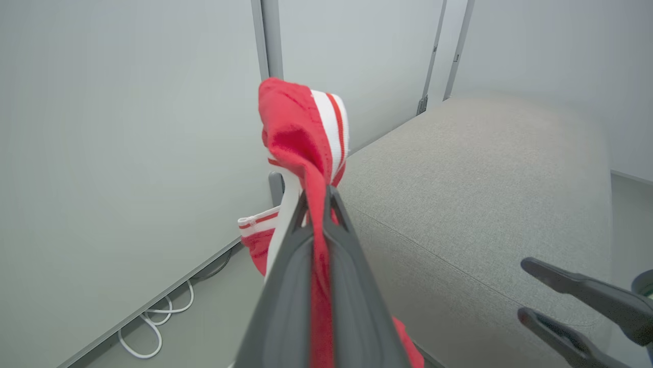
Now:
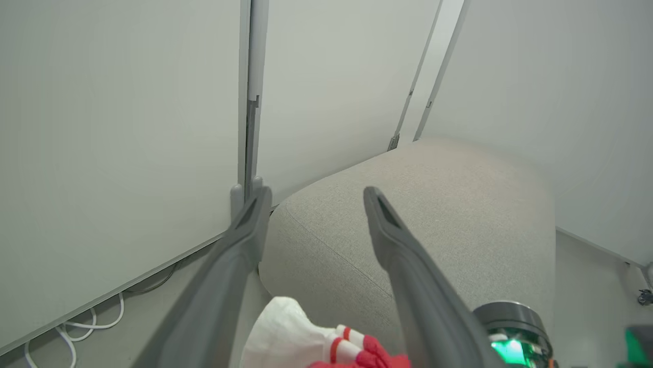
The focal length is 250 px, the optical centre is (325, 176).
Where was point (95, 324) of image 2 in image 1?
[171, 309]
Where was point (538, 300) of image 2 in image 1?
[595, 246]
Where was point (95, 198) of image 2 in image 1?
[153, 199]
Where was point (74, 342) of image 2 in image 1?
[157, 326]
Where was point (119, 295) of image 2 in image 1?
[187, 282]
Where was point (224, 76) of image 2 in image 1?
[246, 66]
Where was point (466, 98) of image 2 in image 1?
[496, 44]
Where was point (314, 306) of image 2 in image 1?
hidden
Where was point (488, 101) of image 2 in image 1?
[522, 44]
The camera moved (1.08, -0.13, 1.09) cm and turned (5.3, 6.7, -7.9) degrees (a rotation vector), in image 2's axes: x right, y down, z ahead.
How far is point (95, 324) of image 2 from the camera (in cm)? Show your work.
Same point in image 1: (171, 309)
Lens distortion: too large to triangulate
Depth: about 56.1 cm
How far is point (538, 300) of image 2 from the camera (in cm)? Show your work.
Same point in image 1: (595, 246)
Lens distortion: too large to triangulate
Depth: about 40.9 cm
